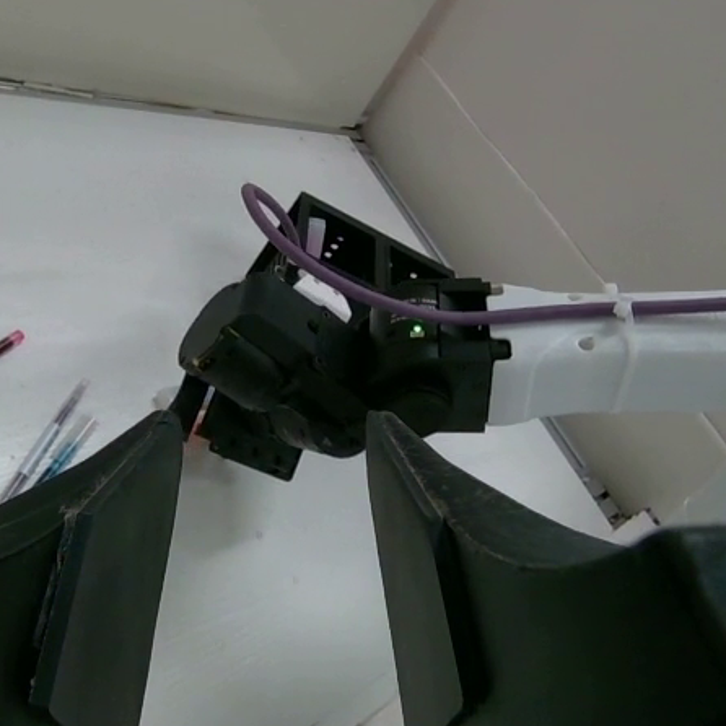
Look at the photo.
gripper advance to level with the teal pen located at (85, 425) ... 19 cm
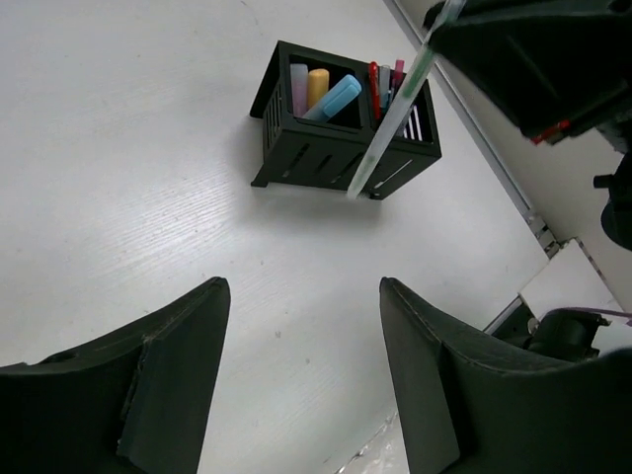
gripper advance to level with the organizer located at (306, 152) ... 25 cm
